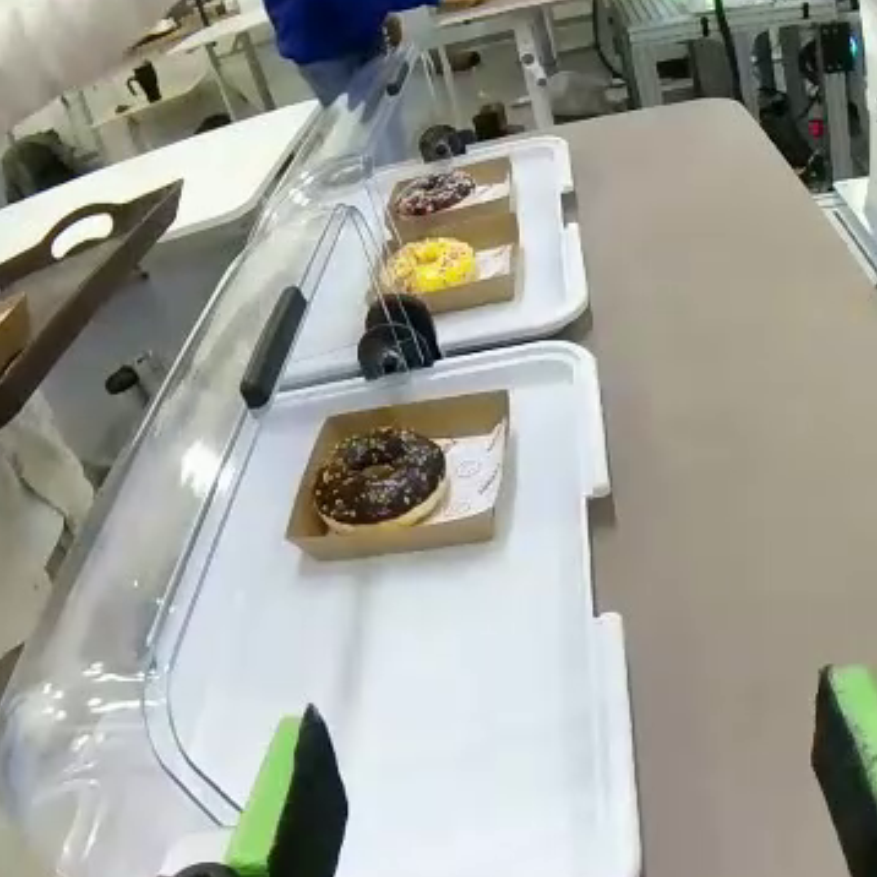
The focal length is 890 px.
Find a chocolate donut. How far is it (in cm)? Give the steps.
Pixel: (378, 476)
Endpoints: (313, 483), (445, 466)
Size in pixels = sqrt((445 - 313)^2 + (483 - 466)^2) = 133 px
Real size ≈ 9.1 cm
Depth = focal length * real size / size in pixels = 890 * 9.1 / 133 = 60.9 cm
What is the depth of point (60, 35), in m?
0.618
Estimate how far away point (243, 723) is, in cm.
48.6
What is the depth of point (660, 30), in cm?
227.1
